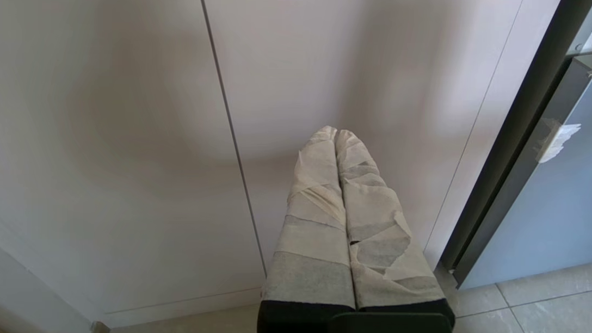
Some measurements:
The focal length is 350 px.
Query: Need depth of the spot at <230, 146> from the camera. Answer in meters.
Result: 0.616
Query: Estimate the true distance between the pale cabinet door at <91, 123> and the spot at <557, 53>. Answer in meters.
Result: 0.761
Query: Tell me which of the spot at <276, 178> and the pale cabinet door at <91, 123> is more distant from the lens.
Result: spot at <276, 178>
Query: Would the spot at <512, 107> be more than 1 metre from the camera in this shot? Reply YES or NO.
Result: NO
